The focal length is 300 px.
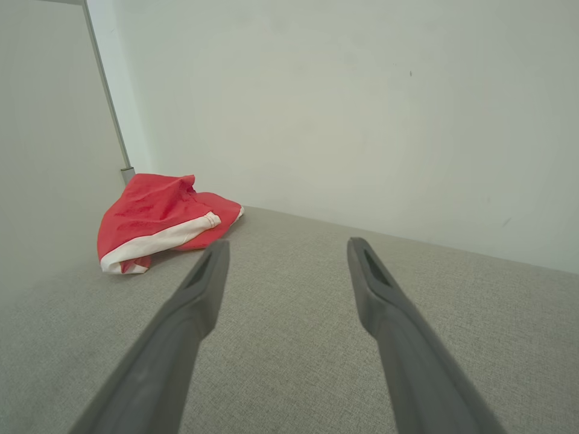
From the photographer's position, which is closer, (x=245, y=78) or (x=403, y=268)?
(x=403, y=268)

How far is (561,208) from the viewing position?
0.44 m

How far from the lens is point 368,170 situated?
0.63 meters

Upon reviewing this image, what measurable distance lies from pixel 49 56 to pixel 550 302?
1278 millimetres

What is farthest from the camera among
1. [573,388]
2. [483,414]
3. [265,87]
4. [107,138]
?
[107,138]

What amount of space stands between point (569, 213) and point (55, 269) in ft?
4.40

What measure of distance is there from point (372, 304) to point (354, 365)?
18.1 cm

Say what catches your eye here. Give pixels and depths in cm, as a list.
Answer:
- garment (159, 220): 44.7 cm

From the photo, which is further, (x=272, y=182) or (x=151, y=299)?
(x=272, y=182)

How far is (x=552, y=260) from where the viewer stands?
0.46 metres

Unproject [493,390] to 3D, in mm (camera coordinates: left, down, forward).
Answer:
(-149, 126, 197)

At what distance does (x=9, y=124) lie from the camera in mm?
842

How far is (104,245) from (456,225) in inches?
23.31

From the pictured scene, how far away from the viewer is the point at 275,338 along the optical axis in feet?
0.89

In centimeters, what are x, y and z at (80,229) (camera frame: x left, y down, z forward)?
(72.3, 4.5, 102.7)

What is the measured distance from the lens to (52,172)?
937mm

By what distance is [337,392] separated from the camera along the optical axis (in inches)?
8.45

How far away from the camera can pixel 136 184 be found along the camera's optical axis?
49.0cm
